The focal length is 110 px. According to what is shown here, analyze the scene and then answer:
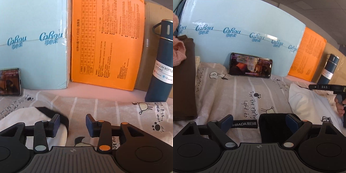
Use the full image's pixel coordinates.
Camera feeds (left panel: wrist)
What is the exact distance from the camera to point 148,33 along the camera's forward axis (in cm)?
23.1

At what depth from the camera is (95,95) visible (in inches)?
10.94

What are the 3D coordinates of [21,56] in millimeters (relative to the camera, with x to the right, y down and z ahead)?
(-155, -76, 223)

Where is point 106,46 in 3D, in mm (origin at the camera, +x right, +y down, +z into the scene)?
(55, -106, 272)

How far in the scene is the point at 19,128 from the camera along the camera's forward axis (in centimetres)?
6.5

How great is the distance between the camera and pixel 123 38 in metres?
0.254

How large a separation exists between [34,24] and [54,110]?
19.6 cm

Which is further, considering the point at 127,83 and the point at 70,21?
the point at 127,83

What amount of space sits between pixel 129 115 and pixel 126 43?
17.9 centimetres

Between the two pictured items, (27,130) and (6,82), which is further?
(6,82)

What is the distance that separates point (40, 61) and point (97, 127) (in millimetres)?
212

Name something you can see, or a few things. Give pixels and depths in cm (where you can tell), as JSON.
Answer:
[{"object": "orange box", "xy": [105, 44], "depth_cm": 27.0}, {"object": "dark blue vacuum bottle", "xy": [165, 61]}, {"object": "cardboard box", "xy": [163, 15]}, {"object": "white garment", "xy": [10, 123]}]

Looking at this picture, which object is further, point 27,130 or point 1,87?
point 1,87

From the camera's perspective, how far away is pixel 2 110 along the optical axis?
6.96 inches

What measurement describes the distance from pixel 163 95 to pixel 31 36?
0.349 metres

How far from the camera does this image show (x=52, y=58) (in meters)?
0.244

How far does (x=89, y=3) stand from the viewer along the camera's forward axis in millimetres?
223

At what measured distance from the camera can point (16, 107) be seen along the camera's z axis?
0.645 ft
